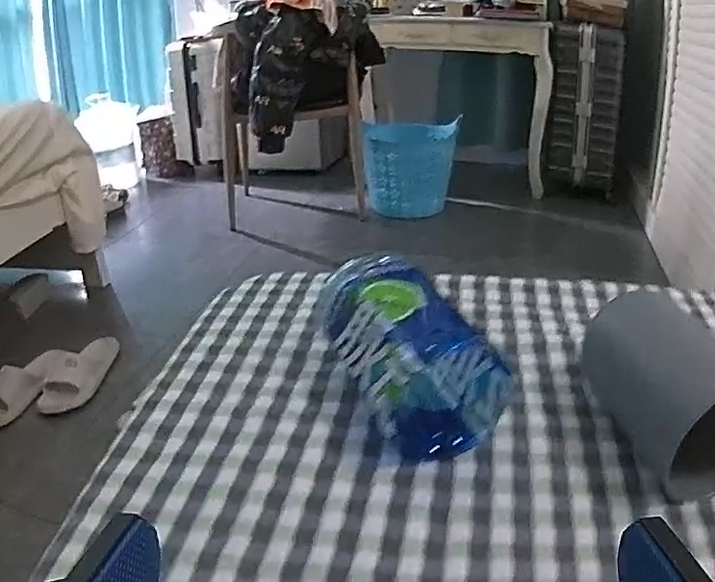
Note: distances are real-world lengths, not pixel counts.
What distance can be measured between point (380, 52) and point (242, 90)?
1.972 ft

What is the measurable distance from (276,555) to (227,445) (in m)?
0.080

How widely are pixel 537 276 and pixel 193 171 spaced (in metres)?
1.806

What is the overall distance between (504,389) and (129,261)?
1.820 meters

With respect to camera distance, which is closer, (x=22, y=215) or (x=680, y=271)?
(x=22, y=215)

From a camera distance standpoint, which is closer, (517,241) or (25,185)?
(25,185)

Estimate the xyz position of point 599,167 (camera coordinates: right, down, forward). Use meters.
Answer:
(0.951, -0.512, 2.197)

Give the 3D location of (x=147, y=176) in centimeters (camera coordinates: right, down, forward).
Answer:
(-104.5, -58.4, 280.4)

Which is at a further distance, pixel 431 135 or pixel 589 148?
pixel 589 148

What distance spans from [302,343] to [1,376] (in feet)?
3.706

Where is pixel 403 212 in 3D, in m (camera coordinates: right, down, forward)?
(0.162, -0.280, 2.099)

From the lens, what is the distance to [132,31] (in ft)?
9.974

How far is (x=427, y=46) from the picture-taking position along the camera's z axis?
217.4 cm

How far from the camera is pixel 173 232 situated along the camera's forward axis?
6.881 ft

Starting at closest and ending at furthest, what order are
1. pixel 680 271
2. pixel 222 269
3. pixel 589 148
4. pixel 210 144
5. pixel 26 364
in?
pixel 26 364 → pixel 680 271 → pixel 222 269 → pixel 589 148 → pixel 210 144

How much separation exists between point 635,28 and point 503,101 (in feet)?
2.255

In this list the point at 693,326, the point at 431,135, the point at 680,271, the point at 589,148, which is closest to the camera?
the point at 693,326

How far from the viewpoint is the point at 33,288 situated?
161.2 cm

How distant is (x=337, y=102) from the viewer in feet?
6.204

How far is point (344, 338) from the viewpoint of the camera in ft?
1.025

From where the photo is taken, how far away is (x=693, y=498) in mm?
244

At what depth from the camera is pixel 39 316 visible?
1.560m

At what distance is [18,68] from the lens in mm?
2957
